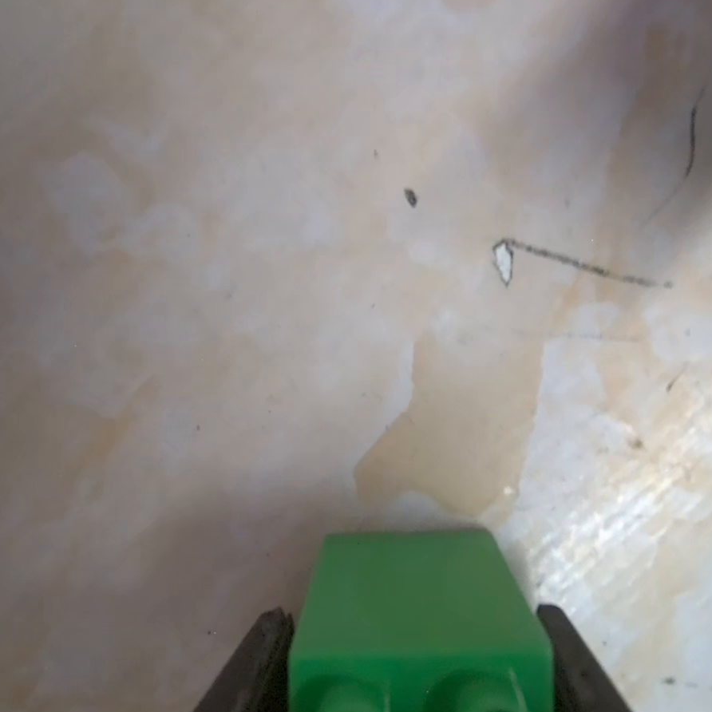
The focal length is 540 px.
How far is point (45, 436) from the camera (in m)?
0.099
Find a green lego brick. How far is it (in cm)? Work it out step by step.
Pixel: (420, 654)
Opposite edges: (290, 686), (552, 684)
Apparent size = sqrt((552 - 290)^2 + (686 - 684)^2) = 262 px
True size ≈ 3.2 cm
Distance from the camera = focal length * true size / apparent size = 540 * 3.2 / 262 = 6.6 cm
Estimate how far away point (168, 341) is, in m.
0.100
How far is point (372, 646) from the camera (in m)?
0.066
